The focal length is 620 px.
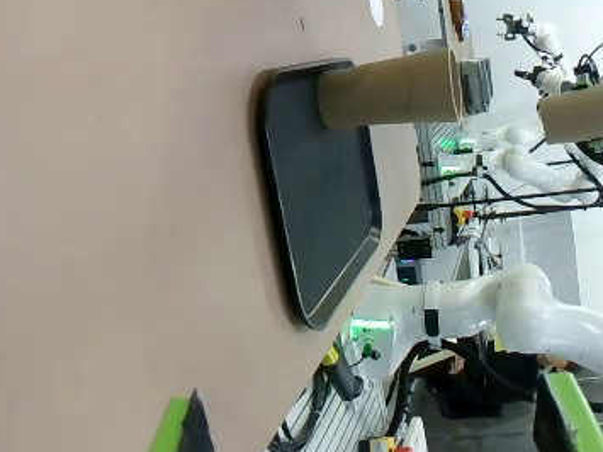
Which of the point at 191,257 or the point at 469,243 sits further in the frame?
the point at 469,243

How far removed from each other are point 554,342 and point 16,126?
0.971 meters

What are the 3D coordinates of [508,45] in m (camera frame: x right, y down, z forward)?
(1.209, -1.063, 3.373)

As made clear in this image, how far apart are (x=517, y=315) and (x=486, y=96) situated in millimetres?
2025

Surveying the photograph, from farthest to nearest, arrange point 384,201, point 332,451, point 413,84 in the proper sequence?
1. point 332,451
2. point 384,201
3. point 413,84

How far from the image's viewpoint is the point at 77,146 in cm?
33.1

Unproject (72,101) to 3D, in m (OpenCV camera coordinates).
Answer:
(-0.131, -0.067, 0.327)

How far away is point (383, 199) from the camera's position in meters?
0.956

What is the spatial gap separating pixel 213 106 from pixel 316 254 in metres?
0.235

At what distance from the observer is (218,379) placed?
45.4 cm

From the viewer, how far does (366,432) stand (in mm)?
1240

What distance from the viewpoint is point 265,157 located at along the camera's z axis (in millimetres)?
546

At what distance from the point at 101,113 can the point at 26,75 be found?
63mm

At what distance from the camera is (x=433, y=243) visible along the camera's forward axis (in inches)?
109.70

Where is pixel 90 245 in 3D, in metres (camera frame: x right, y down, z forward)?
(-0.120, 0.012, 0.337)

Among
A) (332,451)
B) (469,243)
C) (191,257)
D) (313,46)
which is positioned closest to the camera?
(191,257)

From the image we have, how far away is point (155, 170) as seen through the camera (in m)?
0.401

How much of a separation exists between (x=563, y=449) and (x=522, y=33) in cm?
314.0

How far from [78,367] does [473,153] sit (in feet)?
8.712

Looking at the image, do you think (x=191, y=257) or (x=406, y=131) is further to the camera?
(x=406, y=131)

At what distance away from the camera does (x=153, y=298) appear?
1.279ft

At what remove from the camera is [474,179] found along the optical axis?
2817 mm

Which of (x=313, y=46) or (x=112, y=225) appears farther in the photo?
(x=313, y=46)
